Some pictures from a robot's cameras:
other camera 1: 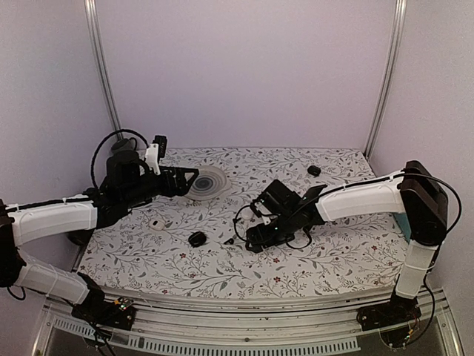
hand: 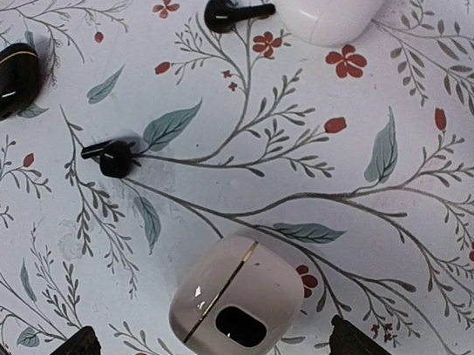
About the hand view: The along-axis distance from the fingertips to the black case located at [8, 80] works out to 92mm.
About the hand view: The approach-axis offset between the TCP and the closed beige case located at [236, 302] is 11mm.
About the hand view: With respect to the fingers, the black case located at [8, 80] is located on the left.
